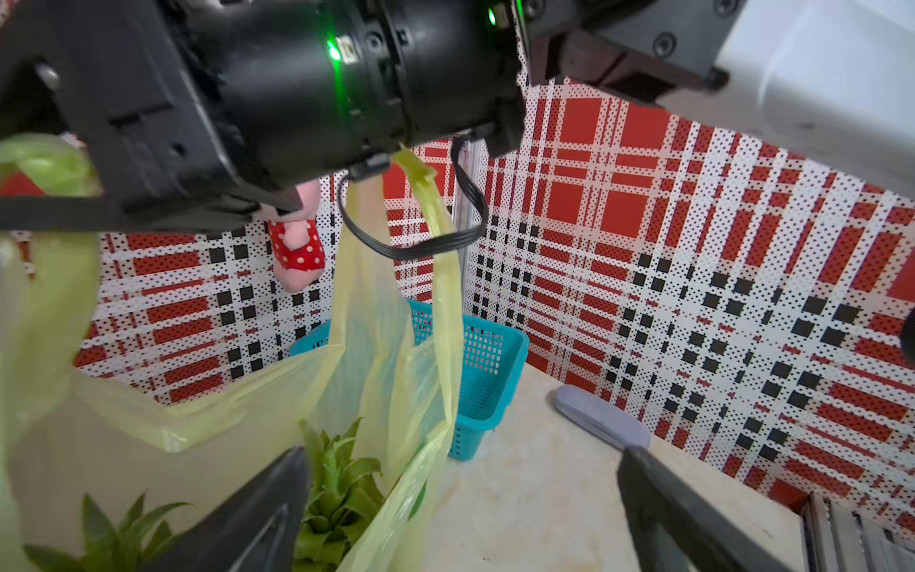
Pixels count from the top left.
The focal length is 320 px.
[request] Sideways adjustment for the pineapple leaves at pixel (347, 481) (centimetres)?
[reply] Around 8.3 centimetres left.
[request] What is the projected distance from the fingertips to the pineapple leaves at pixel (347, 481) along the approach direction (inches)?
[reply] About 3.3 inches.
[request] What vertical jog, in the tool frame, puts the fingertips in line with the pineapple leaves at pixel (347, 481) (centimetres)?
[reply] Shift 13.7 centimetres down.
